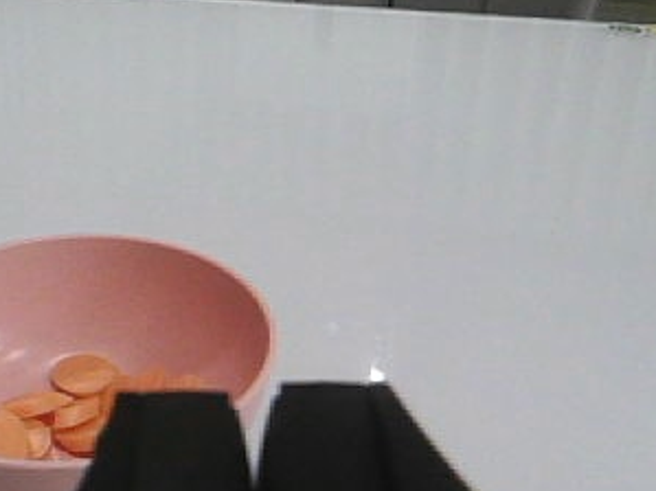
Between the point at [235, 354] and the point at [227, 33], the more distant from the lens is the point at [227, 33].
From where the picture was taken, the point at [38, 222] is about 54.4 cm away.
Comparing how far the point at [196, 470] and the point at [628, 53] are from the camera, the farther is the point at [628, 53].
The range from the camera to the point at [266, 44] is 81.3 cm.
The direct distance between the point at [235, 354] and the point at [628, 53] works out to 54.5 cm.
